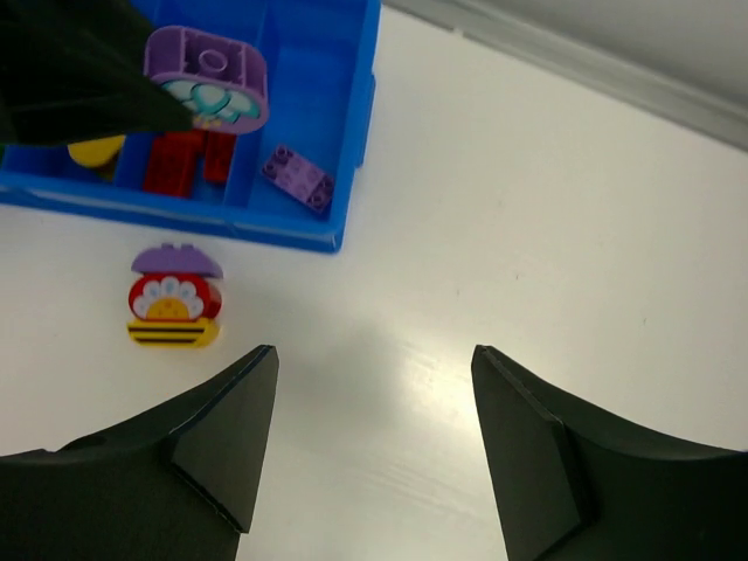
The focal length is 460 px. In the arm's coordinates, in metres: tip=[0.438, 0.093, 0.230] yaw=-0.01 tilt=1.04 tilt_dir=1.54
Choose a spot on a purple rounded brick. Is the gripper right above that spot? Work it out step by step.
Purple rounded brick: pixel (167, 257)
Going straight down, the gripper lands at: (366, 365)
Gap right in the image ≈ -0.157 m
Gap up in the image ≈ 0.084 m
Image right, in the arm's axes = (cos(yaw), sin(yaw)) = (cos(-0.01), sin(-0.01)) = (1.000, -0.010)
Image up, in the arm's axes = (-sin(yaw), cos(yaw)) = (0.010, 1.000)
Move = gap right × image right + gap up × image up = -0.157 × (1.000, -0.010) + 0.084 × (0.010, 1.000) = (-0.156, 0.086) m
New position = tip + move = (0.438, 0.093) + (-0.156, 0.086) = (0.282, 0.179) m
Distance to move = √((-0.156)² + 0.086²) = 0.178 m
Lined up (within 0.02 m)? 0.178 ≥ 0.02, so no
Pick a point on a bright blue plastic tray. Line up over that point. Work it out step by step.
Bright blue plastic tray: pixel (318, 43)
Going straight down, the gripper lands at: (366, 365)
Gap right in the image ≈ -0.043 m
Gap up in the image ≈ 0.282 m
Image right, in the arm's axes = (cos(yaw), sin(yaw)) = (cos(-0.01), sin(-0.01)) = (1.000, -0.010)
Image up, in the arm's axes = (-sin(yaw), cos(yaw)) = (0.010, 1.000)
Move = gap right × image right + gap up × image up = -0.043 × (1.000, -0.010) + 0.282 × (0.010, 1.000) = (-0.040, 0.282) m
New position = tip + move = (0.438, 0.093) + (-0.040, 0.282) = (0.398, 0.375) m
Distance to move = √((-0.040)² + 0.282²) = 0.285 m
Already lined up (within 0.02 m)? 0.285 ≥ 0.02, so no
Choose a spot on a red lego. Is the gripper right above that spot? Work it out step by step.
Red lego: pixel (172, 164)
Going straight down, the gripper lands at: (366, 365)
Gap right in the image ≈ -0.159 m
Gap up in the image ≈ 0.162 m
Image right, in the arm's axes = (cos(yaw), sin(yaw)) = (cos(-0.01), sin(-0.01)) = (1.000, -0.010)
Image up, in the arm's axes = (-sin(yaw), cos(yaw)) = (0.010, 1.000)
Move = gap right × image right + gap up × image up = -0.159 × (1.000, -0.010) + 0.162 × (0.010, 1.000) = (-0.157, 0.164) m
New position = tip + move = (0.438, 0.093) + (-0.157, 0.164) = (0.281, 0.257) m
Distance to move = √((-0.157)² + 0.164²) = 0.227 m
Lined up (within 0.02 m)? 0.227 ≥ 0.02, so no
